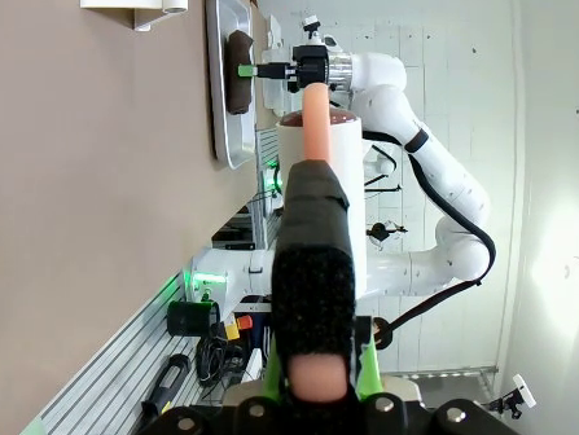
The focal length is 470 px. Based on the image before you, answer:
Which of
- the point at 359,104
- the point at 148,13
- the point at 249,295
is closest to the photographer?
the point at 148,13

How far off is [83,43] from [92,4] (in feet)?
0.13

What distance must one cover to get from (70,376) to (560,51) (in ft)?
11.48

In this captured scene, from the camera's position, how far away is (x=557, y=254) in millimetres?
3034

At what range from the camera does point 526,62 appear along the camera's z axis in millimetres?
3466

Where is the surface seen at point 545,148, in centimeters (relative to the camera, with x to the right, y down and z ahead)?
(196.9, -51.7, 322.2)

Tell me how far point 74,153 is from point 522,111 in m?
4.05

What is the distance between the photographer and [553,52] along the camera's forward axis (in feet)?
9.62

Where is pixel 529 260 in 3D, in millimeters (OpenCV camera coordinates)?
(2016, 377, 3610)

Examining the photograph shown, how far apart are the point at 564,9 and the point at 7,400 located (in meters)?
3.55

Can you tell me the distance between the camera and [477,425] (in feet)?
0.28

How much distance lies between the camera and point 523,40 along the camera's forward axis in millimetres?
3495

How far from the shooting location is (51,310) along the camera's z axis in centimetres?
35.6

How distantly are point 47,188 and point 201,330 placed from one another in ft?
2.33

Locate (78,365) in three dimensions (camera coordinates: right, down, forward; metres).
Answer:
(-0.194, 0.138, 0.390)

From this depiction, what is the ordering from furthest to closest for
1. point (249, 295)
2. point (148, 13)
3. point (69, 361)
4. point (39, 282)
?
point (249, 295), point (148, 13), point (69, 361), point (39, 282)

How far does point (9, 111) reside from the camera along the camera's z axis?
0.990ft

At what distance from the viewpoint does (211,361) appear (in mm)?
1199

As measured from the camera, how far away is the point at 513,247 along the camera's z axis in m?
3.99

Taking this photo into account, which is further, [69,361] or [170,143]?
[170,143]

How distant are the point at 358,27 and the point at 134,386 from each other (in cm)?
375.4

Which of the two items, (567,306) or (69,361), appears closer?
(69,361)

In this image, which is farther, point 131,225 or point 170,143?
point 170,143
